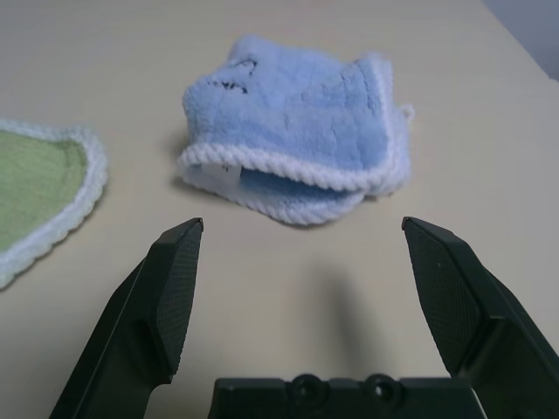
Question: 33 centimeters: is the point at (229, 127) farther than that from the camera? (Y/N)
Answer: N.

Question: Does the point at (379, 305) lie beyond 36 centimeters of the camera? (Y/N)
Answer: N.

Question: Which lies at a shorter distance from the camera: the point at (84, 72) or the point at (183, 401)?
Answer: The point at (183, 401) is closest.

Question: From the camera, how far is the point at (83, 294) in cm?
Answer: It's about 14.8 centimeters away.

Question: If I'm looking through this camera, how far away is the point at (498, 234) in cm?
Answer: 18.8 centimeters.

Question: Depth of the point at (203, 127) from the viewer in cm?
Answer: Looks like 16.5 centimeters.

